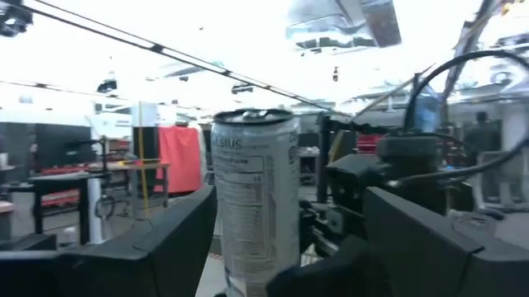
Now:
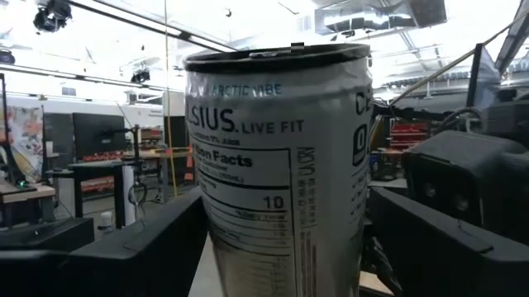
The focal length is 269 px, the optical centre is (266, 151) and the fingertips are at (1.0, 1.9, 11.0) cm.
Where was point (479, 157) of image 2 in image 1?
[360, 167]
